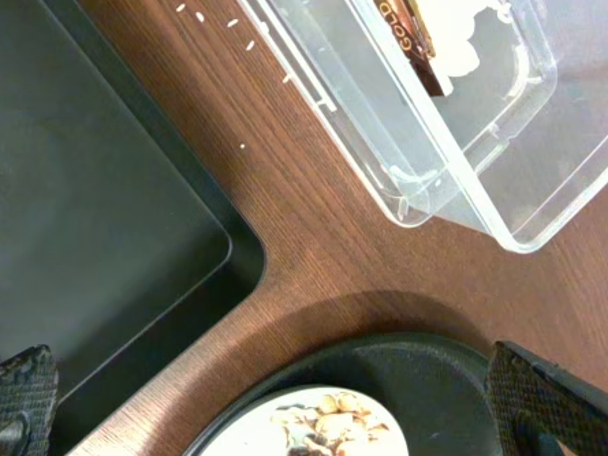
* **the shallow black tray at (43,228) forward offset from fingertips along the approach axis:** 14.8 cm
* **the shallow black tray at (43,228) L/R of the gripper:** left
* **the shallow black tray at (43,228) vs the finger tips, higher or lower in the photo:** higher
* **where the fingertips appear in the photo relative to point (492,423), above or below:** above
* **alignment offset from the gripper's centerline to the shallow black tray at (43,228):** 13.1 cm to the left and 4.6 cm down
